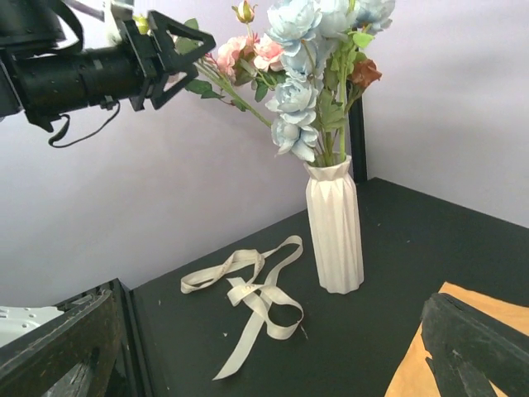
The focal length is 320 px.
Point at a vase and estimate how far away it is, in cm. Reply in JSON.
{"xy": [331, 189], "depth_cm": 48.5}
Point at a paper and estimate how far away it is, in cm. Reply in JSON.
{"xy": [414, 380], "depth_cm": 40.7}
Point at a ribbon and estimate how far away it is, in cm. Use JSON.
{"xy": [243, 291], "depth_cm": 59.5}
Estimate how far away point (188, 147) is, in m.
0.732
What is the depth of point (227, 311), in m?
0.588
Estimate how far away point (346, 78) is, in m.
0.428
